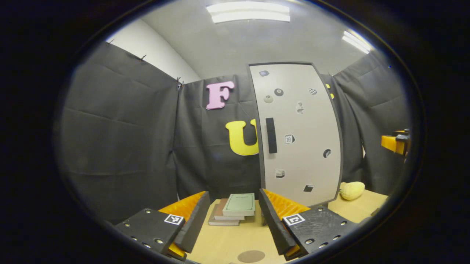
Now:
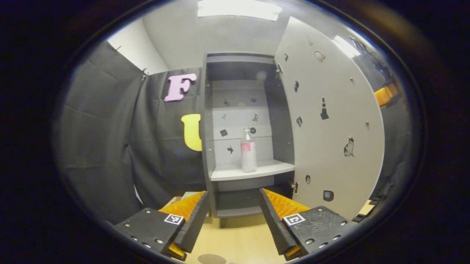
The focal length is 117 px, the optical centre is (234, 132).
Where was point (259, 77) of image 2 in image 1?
hidden
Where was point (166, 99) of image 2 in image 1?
[207, 107]
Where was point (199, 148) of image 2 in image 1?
[246, 153]
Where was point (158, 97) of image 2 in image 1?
[200, 106]
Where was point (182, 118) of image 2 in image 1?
[226, 125]
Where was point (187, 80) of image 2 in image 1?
[226, 88]
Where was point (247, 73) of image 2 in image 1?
hidden
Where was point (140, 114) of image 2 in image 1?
[182, 122]
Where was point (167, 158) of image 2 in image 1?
[213, 163]
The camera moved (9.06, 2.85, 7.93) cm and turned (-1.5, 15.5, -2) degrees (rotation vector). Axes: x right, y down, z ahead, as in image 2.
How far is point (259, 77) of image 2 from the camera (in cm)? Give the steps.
Match in image 1: hidden, so can't triangulate
Depth by eye ≈ 72.6 cm
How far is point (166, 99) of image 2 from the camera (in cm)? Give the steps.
Match in image 1: (207, 107)
Lens distortion: too large to triangulate
Depth by eye ≈ 88.4 cm
